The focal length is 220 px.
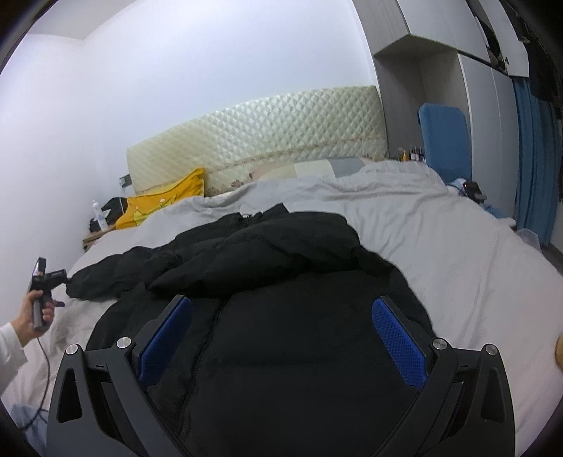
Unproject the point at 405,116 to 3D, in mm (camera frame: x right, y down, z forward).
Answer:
(812, -767, 1072)

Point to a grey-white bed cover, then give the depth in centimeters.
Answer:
(440, 238), 39.9 centimeters

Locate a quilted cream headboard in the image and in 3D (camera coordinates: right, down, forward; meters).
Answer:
(260, 133), at (-0.112, -0.577, 1.134)

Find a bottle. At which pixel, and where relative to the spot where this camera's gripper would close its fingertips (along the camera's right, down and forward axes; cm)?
(100,219), offset (-118.2, -13.5, 92.1)

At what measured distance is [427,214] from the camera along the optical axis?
50.3cm

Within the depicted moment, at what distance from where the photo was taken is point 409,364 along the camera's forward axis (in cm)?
6.3

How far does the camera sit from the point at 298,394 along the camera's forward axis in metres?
0.15

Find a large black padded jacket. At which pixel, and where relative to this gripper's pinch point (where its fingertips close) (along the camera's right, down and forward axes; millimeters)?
(289, 316), offset (10, 64, 120)

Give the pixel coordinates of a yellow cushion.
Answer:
(165, 200)

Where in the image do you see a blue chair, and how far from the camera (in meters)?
(445, 140), 0.743 meters

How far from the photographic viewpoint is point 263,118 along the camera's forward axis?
110.0 cm

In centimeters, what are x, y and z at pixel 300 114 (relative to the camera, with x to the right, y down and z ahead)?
(11.6, -68.0, 108.1)

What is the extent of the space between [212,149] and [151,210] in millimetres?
499

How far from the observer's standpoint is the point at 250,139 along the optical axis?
114.7 cm

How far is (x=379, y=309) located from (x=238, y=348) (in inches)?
6.51

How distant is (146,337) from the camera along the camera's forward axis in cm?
6.9

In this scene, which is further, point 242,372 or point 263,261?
point 263,261

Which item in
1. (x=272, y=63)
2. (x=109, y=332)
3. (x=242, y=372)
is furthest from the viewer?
(x=272, y=63)

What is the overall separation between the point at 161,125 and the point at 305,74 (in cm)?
98.7

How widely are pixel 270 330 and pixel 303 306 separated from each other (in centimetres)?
5.7

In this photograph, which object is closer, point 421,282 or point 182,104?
point 421,282

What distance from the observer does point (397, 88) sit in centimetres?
99.3

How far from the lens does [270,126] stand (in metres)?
1.12
